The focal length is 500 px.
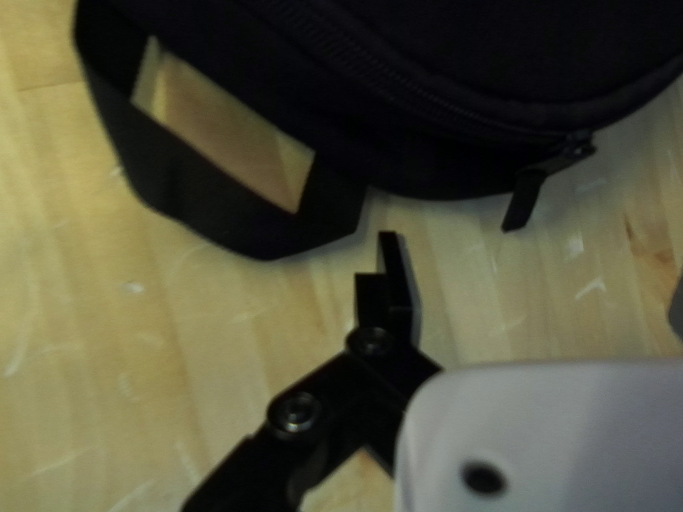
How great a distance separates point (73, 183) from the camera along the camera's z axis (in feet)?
0.58

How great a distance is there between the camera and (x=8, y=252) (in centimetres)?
17.0

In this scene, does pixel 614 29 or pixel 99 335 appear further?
pixel 99 335

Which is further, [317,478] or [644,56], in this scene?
[644,56]

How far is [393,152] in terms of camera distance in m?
0.18

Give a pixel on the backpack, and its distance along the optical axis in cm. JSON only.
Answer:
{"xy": [465, 56], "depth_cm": 13.8}

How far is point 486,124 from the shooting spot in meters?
0.15

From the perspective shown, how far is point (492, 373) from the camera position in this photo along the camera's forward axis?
78mm

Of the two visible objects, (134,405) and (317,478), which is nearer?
(317,478)

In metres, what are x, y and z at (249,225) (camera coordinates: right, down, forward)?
(-0.032, -0.011, 0.176)

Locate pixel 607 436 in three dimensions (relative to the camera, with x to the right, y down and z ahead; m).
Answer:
(0.036, 0.025, 0.068)

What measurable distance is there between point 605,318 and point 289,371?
164 mm

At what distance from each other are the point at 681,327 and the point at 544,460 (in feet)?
0.36

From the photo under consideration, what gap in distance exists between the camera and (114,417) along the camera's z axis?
7.12 inches

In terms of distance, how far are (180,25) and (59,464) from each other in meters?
0.15

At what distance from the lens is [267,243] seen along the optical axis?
0.596 ft

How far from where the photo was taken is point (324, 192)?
0.19 m

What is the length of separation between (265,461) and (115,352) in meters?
0.11
